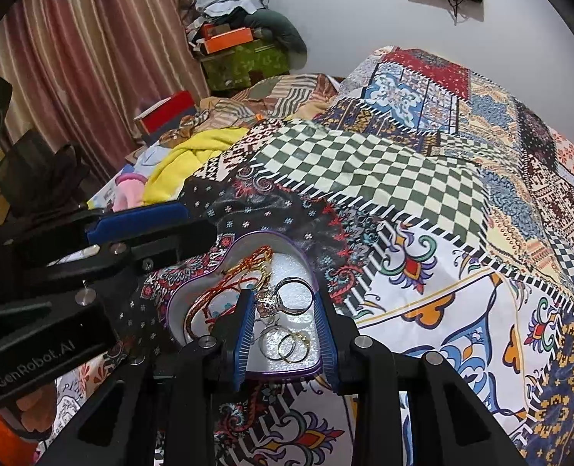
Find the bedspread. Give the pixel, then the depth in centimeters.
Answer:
(423,184), 18.5 centimeters

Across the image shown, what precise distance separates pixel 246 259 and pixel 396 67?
0.554m

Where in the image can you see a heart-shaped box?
[250, 365]

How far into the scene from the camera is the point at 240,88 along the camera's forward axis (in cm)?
129.5

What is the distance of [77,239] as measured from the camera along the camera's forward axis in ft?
0.280

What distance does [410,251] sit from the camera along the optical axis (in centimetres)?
15.8

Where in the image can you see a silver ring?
(289,297)

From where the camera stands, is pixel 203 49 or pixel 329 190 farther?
pixel 203 49

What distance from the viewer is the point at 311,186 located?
0.223m

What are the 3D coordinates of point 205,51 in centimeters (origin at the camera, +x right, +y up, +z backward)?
(-49.8, 114.0, -110.3)

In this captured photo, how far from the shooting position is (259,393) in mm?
127

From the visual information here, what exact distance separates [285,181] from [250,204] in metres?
0.042

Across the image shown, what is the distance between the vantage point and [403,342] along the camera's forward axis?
13.5 cm

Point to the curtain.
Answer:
(76, 81)

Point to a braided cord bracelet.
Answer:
(226,288)

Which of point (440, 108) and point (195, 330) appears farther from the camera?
point (440, 108)

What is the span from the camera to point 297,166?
24.1cm

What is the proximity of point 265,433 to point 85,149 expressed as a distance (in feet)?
5.651

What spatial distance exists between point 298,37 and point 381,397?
1675mm

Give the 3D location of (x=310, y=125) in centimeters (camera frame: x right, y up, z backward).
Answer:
(3.0, 13.5, -27.7)

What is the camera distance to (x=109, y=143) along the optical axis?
45.17 inches

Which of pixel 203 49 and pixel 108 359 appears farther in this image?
pixel 203 49
